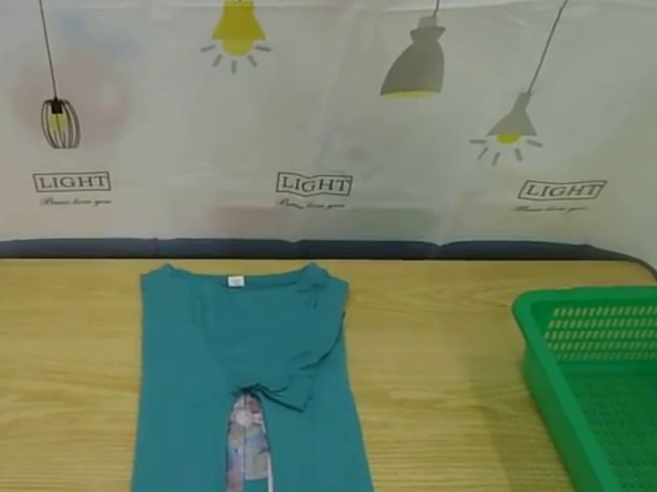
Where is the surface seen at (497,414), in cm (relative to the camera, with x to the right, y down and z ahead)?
(16.7, 19.4, 74.2)

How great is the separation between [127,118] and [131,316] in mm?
254

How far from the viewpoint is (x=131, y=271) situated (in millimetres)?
820

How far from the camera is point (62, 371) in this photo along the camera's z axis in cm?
69.0

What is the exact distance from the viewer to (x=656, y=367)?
0.793 m

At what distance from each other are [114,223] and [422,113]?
391mm

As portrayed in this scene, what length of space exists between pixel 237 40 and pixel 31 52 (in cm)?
20.9

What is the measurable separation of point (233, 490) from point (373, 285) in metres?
0.342

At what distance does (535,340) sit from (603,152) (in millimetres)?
274

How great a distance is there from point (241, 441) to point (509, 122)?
0.476m

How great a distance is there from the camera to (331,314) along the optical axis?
0.796m

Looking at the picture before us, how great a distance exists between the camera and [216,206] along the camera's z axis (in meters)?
0.832

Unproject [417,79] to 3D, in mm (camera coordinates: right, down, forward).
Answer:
(86, -189, 728)

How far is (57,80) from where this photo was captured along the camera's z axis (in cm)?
66.1

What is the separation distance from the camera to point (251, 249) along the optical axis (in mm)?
887

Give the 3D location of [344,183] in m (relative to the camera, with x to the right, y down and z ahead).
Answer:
(0.015, -0.082, 0.826)

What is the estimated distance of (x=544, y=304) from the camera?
0.730 m

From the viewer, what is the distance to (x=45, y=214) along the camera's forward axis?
2.579 ft
